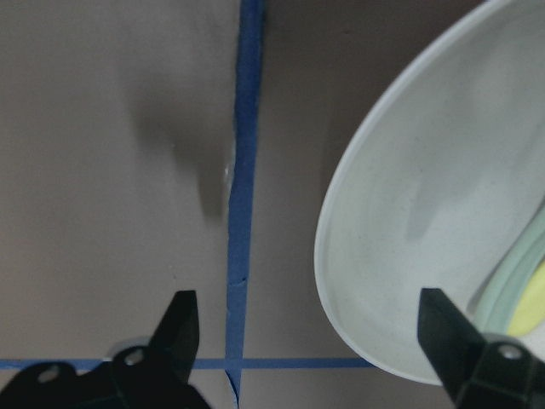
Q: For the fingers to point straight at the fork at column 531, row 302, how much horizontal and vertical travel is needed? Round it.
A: Jog 11cm right and 2cm down.
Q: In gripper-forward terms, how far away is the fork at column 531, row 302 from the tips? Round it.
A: About 3cm along the axis.
